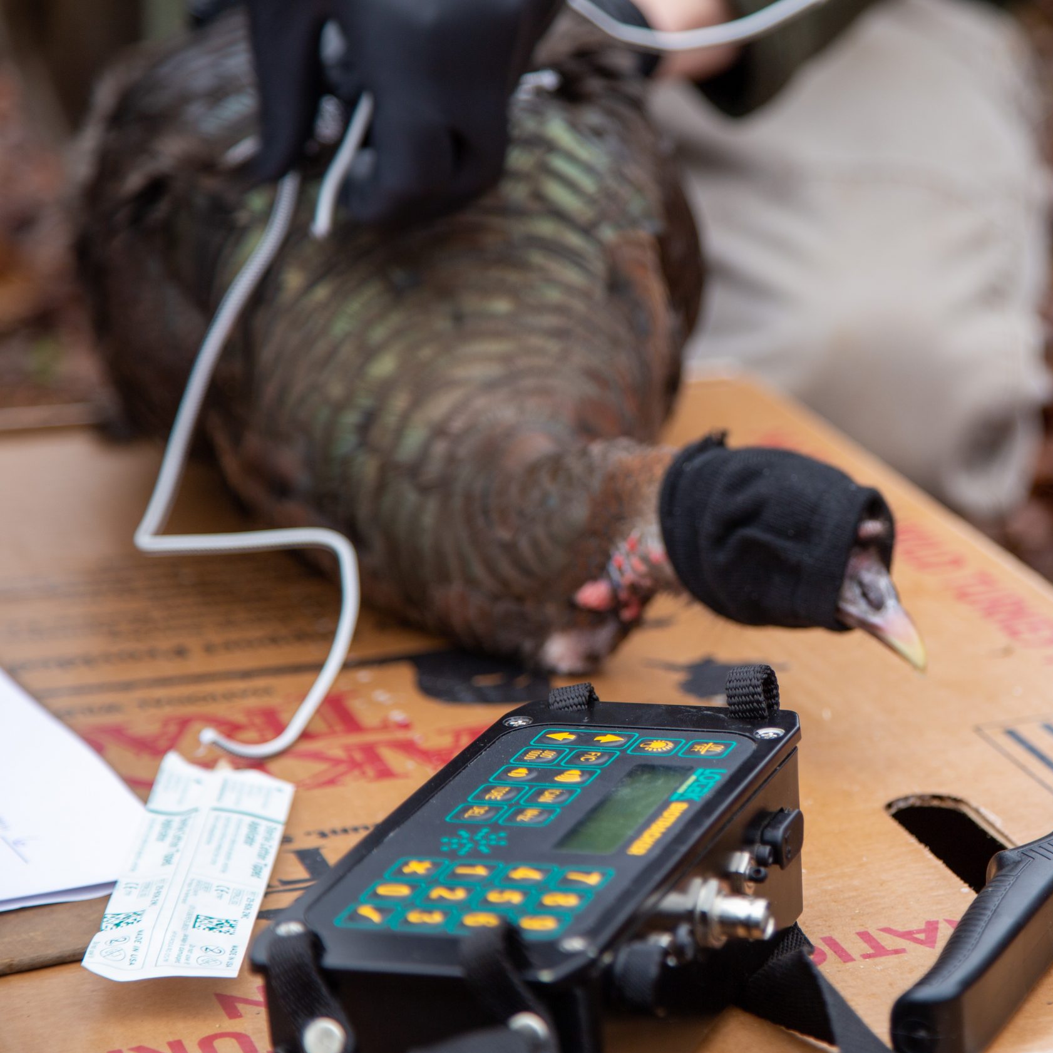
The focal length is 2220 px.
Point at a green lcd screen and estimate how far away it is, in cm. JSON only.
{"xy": [624, 809], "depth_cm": 65.1}
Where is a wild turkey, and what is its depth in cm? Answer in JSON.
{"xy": [468, 367], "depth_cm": 91.3}
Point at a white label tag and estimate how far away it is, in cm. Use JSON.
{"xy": [193, 875], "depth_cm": 73.2}
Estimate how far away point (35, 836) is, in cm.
75.9
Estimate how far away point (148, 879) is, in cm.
73.3
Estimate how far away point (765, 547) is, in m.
0.78
